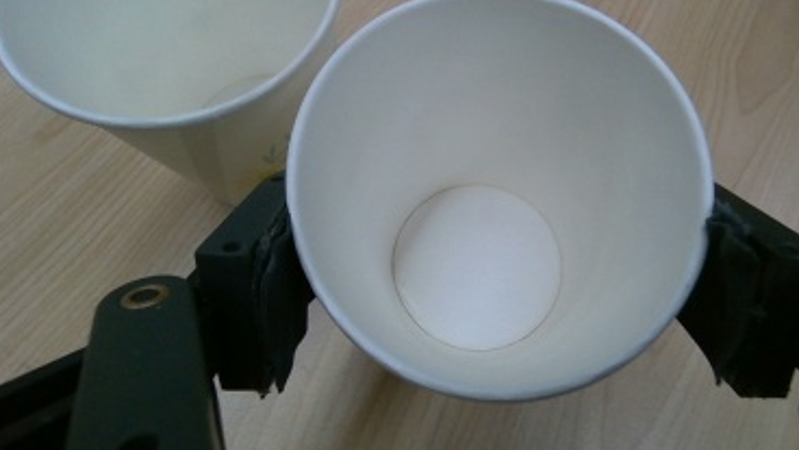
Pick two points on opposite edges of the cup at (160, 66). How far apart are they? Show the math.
Physical size ≈ 6.2 cm
Endpoints: (5, 66), (320, 66)
Apparent size = 320 − 5 = 315 px
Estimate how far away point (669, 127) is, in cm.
8.6
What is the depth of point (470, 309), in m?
0.134
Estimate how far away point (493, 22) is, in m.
0.093
